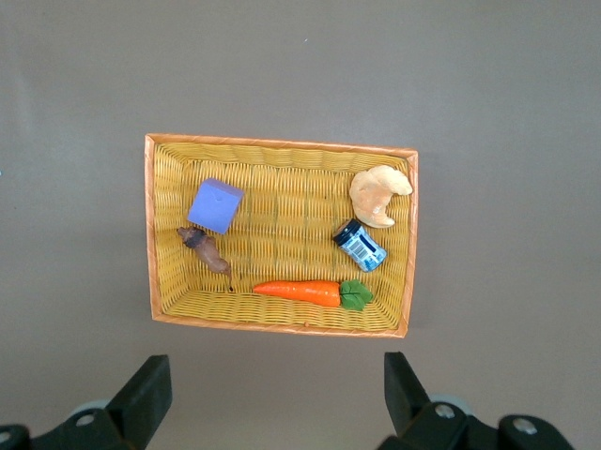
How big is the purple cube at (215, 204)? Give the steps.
True span ≈ 7.2 cm
Edge pixels: (206, 227), (224, 183)
Span in pixels = sqrt((224 - 206)^2 + (227 - 183)^2) = 48 px
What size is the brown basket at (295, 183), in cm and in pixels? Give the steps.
True span ≈ 39.1 cm
Edge pixels: (146, 228), (415, 244)
Span in pixels = sqrt((415 - 146)^2 + (244 - 228)^2) = 269 px
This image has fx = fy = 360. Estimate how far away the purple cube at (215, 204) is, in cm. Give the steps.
Depth = focal length * true span / span in pixels = 360 * 7.2 / 48 = 54.0 cm
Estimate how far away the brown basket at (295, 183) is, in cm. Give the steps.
Depth = focal length * true span / span in pixels = 360 * 39.1 / 269 = 52.3 cm
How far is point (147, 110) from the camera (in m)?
0.574
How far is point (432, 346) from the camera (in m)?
0.612
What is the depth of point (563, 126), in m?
0.561
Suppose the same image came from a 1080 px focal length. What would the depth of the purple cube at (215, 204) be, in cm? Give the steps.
Depth = focal length * true span / span in pixels = 1080 * 7.2 / 48 = 162.0 cm
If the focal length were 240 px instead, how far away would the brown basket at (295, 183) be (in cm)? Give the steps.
Depth = focal length * true span / span in pixels = 240 * 39.1 / 269 = 34.9 cm
